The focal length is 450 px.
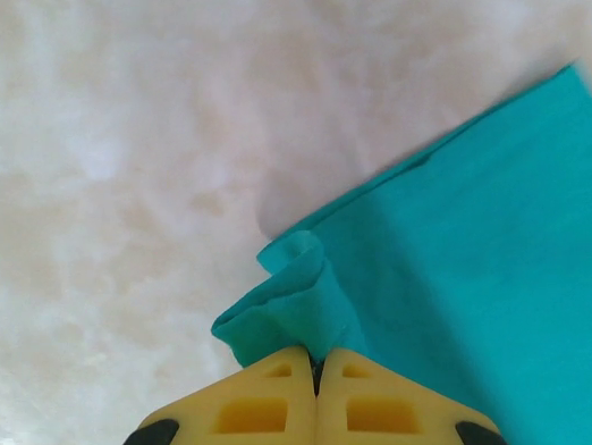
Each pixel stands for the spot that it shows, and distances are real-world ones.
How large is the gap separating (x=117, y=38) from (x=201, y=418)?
0.494ft

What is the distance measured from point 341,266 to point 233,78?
0.093 metres

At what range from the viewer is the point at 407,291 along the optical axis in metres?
0.211

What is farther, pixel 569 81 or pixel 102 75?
pixel 569 81

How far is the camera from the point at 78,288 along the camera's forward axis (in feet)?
0.549

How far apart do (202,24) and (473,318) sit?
184mm

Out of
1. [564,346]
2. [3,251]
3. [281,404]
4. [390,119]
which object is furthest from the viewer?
[564,346]

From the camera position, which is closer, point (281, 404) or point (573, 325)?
point (281, 404)

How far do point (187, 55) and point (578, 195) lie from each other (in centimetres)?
21.3

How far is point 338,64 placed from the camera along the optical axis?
0.198m

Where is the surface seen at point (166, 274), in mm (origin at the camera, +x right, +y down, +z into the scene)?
(-51, 20, 177)

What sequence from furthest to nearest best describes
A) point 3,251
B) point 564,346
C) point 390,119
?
1. point 564,346
2. point 390,119
3. point 3,251

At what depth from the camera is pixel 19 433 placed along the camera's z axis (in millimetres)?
163

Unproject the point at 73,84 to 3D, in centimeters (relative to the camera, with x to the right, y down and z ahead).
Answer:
(-8.1, -5.0, 16.3)

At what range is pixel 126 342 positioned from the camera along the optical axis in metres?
0.174

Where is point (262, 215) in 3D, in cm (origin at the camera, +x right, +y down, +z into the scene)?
(-1.4, -0.3, 18.9)

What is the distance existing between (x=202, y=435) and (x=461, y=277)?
18.3 centimetres

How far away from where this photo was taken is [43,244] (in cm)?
16.3

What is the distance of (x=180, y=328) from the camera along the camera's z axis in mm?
180

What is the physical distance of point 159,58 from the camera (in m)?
0.173

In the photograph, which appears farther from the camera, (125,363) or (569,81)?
(569,81)

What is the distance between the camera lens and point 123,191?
0.171m

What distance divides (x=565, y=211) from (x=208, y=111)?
19.2 cm
